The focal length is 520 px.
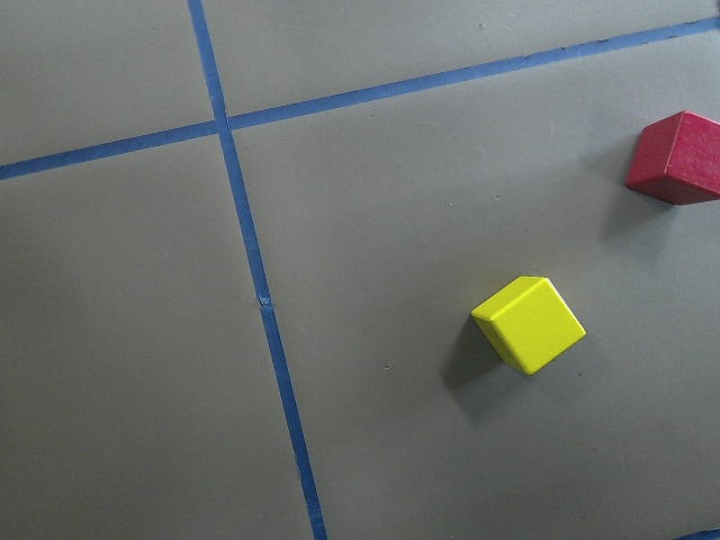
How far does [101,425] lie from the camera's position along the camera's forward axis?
37.9cm

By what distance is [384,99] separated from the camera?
391mm

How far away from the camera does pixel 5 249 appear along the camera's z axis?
37.3cm

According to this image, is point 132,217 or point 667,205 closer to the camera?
point 132,217

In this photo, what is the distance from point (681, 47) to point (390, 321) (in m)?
0.311

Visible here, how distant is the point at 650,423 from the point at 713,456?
2.35 inches

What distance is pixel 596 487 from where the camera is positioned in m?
0.405

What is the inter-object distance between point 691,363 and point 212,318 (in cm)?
37.1

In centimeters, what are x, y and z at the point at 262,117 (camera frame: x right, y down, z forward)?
(-7.2, -11.5, 38.5)

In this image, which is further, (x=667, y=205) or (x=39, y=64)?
(x=667, y=205)

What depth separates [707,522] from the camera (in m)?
0.412

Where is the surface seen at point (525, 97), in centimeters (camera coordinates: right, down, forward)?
(12.6, -13.4, 39.8)

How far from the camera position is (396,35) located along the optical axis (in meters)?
0.391

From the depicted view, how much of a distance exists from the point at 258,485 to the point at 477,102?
1.081ft

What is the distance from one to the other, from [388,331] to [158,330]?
0.554ft

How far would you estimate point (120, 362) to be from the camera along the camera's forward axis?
0.379 meters

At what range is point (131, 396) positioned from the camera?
14.96 inches

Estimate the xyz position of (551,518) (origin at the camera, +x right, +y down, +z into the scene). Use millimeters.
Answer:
(148, 189, 403)

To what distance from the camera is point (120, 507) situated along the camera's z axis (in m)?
0.380

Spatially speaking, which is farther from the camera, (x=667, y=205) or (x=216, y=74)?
(x=667, y=205)

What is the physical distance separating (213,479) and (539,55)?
15.80 inches
